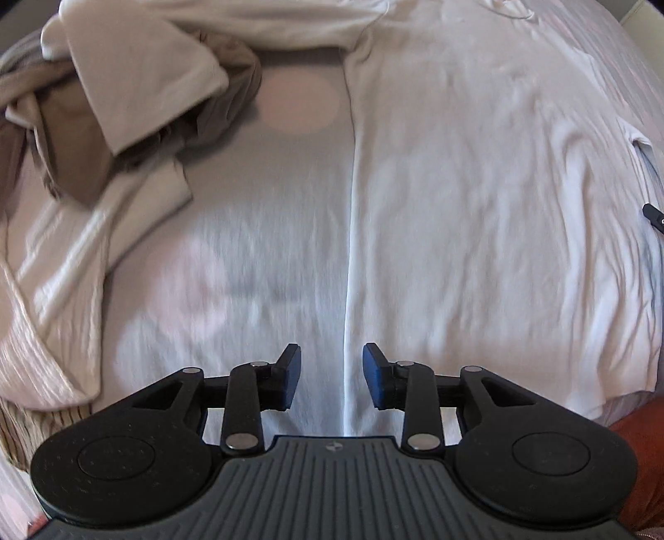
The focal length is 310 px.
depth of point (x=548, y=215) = 0.222 m
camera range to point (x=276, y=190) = 0.209 m
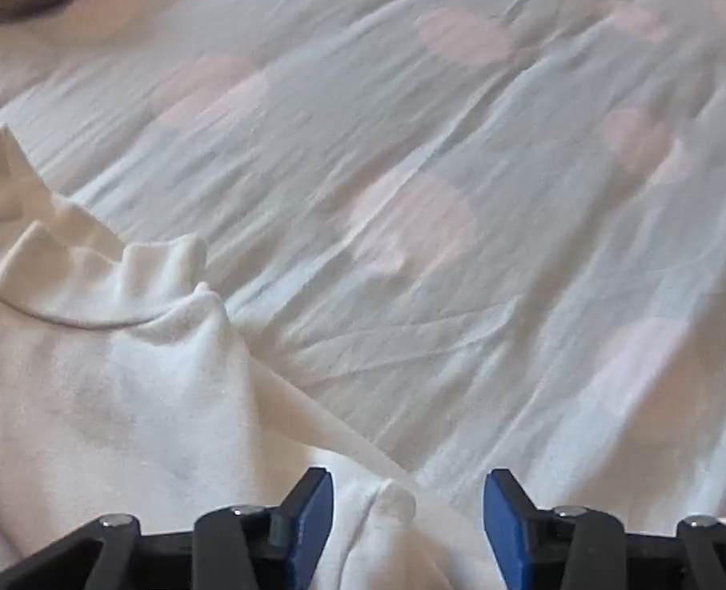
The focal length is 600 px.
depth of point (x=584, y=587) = 0.066 m
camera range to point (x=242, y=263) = 0.275 m
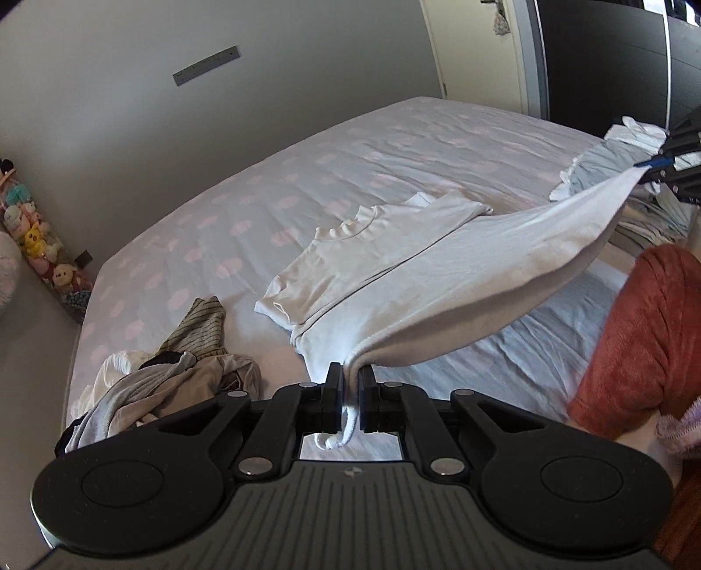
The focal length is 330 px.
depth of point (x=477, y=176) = 0.728 m
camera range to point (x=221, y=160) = 1.823 m
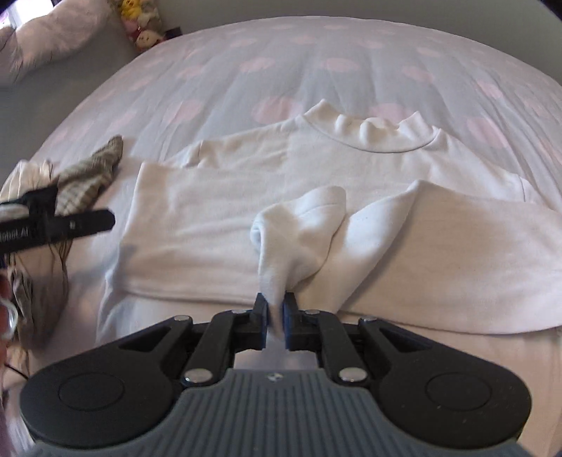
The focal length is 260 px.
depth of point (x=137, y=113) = 0.391 m
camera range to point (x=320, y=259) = 0.148 m
